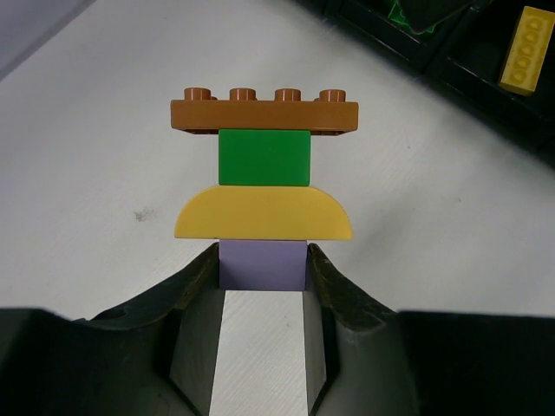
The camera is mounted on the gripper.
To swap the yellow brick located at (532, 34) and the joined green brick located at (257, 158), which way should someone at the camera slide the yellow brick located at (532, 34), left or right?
Left
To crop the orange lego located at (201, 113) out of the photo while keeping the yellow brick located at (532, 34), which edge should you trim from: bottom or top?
Bottom
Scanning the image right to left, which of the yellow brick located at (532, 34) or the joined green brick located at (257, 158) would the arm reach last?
The joined green brick
